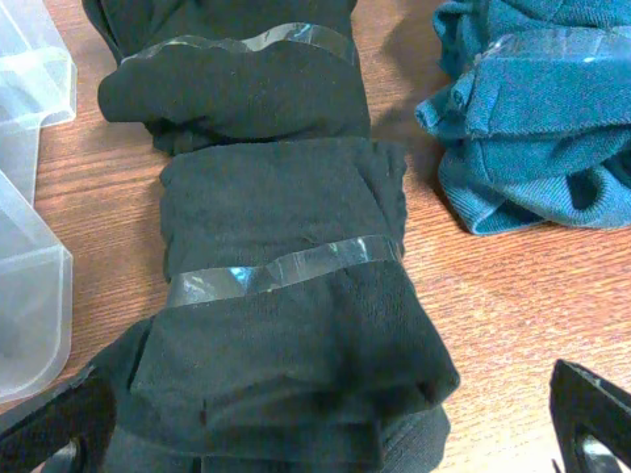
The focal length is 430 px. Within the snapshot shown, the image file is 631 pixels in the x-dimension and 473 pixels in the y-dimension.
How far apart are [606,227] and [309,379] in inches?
5.99

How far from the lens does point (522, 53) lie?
193mm

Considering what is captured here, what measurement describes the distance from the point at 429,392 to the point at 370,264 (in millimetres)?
48

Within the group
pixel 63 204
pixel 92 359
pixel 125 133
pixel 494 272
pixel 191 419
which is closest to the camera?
pixel 191 419

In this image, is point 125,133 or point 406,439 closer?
point 406,439

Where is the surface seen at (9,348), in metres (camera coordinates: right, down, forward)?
(-0.131, 0.048, 0.181)

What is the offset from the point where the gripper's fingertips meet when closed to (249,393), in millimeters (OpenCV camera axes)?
(-21, 17, 44)

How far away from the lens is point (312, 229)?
0.167 m

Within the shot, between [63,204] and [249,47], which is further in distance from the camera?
[63,204]

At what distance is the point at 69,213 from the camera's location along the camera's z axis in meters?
0.234

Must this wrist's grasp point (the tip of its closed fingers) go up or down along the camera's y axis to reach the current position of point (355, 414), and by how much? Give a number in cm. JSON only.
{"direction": "down", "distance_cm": 2.4}

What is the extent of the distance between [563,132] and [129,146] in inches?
9.03

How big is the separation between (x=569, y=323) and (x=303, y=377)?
0.128 m

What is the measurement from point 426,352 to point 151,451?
100 millimetres

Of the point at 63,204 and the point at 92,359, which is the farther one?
the point at 63,204

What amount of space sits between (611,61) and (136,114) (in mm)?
212

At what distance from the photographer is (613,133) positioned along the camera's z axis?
0.165m

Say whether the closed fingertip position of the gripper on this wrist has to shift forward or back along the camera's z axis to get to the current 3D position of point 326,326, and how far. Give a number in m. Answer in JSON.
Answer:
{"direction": "forward", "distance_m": 0.052}

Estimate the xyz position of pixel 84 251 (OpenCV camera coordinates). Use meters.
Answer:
(-0.120, 0.008, 0.221)

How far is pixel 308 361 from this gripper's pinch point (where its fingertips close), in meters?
0.047

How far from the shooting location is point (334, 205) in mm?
172

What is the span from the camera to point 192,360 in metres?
0.144

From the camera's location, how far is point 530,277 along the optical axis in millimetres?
201

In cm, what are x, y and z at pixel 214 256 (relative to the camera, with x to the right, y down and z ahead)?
(-3.9, 0.8, 16.5)

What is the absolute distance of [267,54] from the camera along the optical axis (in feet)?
0.668

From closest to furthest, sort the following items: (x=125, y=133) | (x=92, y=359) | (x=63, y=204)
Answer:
(x=92, y=359)
(x=63, y=204)
(x=125, y=133)

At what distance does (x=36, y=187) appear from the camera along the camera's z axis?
24.5cm
